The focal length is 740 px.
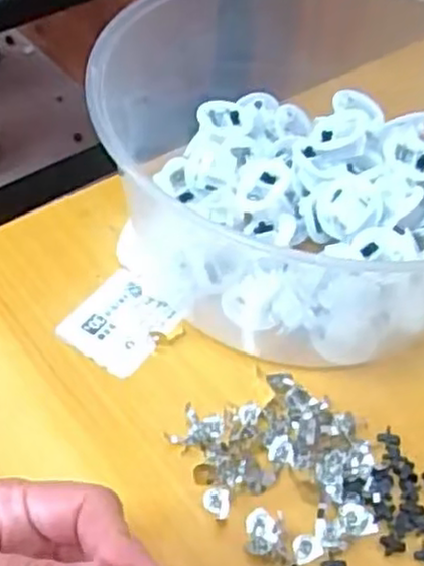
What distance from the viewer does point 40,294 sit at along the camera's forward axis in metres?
0.40

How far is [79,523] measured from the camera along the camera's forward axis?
24.2cm

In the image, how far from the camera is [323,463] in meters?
0.33

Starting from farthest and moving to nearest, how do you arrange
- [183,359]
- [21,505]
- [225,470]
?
[183,359] → [225,470] → [21,505]

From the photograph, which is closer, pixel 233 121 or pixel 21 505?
pixel 21 505

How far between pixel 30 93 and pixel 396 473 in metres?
1.20

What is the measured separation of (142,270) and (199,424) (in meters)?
0.10

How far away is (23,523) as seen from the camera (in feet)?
0.82

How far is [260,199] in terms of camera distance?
0.41m

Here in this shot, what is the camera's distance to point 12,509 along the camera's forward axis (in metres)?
0.25

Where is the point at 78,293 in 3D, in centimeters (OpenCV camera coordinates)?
(-7.4, 0.6, 40.4)

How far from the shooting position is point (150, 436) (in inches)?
13.37

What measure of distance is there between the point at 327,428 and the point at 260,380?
42 millimetres

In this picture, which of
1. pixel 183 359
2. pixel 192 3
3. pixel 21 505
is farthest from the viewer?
pixel 192 3

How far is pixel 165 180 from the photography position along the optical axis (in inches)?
17.14

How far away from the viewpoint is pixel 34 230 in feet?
1.43

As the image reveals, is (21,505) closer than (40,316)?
Yes

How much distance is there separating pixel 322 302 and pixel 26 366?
157 millimetres

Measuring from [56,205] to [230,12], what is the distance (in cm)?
15.6

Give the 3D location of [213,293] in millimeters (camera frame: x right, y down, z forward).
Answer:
(0, 6, 396)

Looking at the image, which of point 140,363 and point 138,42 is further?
point 138,42

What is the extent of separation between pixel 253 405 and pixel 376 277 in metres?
0.10

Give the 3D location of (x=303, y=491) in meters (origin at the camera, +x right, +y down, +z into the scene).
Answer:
(0.041, 0.094, 0.326)
